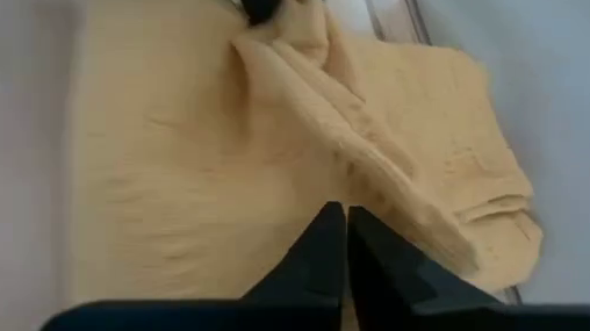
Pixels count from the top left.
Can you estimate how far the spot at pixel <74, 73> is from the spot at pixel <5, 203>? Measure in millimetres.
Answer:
About 55 millimetres.
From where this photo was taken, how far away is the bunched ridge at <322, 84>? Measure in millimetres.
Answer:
About 146 millimetres.
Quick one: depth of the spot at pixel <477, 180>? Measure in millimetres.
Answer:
About 220 millimetres.
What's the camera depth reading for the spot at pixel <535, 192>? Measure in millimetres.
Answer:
About 231 millimetres.
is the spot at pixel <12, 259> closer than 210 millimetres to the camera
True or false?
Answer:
True.
